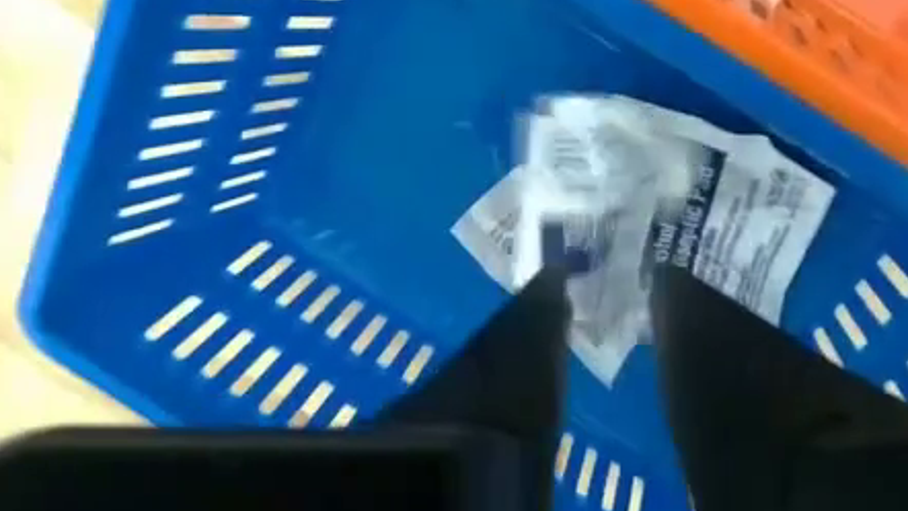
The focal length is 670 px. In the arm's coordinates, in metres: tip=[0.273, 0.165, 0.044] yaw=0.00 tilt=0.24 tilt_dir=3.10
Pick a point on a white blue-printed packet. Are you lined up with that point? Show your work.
White blue-printed packet: at (580, 193)
Where the gripper would land: (632, 203)
Error right in the picture ≈ -0.012 m
Error up in the picture ≈ 0.002 m
Picture right, in the arm's axes = (cos(yaw), sin(yaw)) = (cos(0.00), sin(0.00)) = (1.000, 0.000)
Picture up, in the arm's axes = (-sin(yaw), cos(yaw)) = (0.000, 1.000)
Move = error right × picture right + error up × picture up = -0.012 × (1.000, 0.000) + 0.002 × (0.000, 1.000) = (-0.012, 0.002) m
Target = tip + move = (0.273, 0.165) + (-0.012, 0.002) = (0.261, 0.167) m
Length of the move = √((-0.012)² + 0.002²) = 0.012 m
Lined up (within 0.02 m)? 0.012 < 0.02, so yes
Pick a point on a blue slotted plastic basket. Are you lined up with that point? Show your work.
Blue slotted plastic basket: at (251, 130)
Where the gripper would land: (632, 203)
Error right in the picture ≈ -0.083 m
Error up in the picture ≈ 0.014 m
Picture right, in the arm's axes = (cos(yaw), sin(yaw)) = (cos(0.00), sin(0.00)) = (1.000, 0.000)
Picture up, in the arm's axes = (-sin(yaw), cos(yaw)) = (0.000, 1.000)
Move = error right × picture right + error up × picture up = -0.083 × (1.000, 0.000) + 0.014 × (0.000, 1.000) = (-0.083, 0.014) m
Target = tip + move = (0.273, 0.165) + (-0.083, 0.014) = (0.190, 0.179) m
Length of the move = √((-0.083)² + 0.014²) = 0.084 m
Lined up (within 0.02 m)? 0.084 ≥ 0.02, so no
